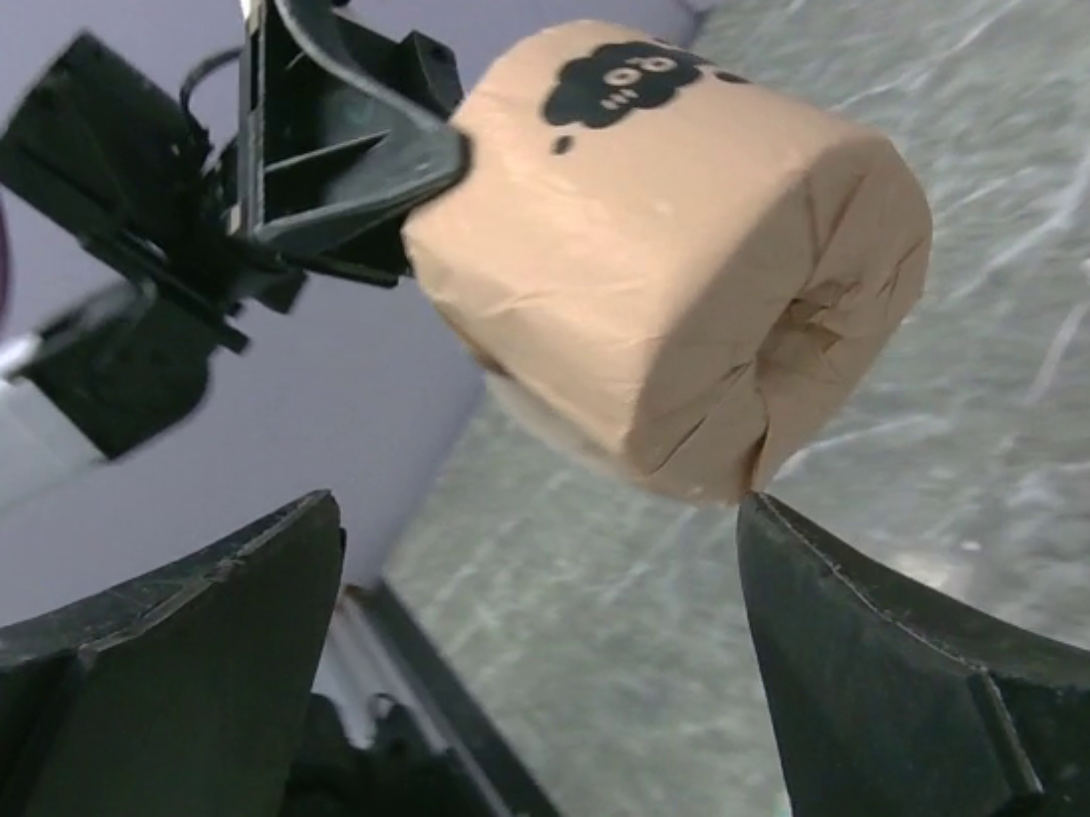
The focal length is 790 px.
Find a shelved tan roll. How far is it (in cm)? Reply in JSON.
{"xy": [676, 258], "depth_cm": 17.1}
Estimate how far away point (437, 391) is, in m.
0.809
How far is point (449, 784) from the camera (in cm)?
55.7
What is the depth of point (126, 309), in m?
0.333
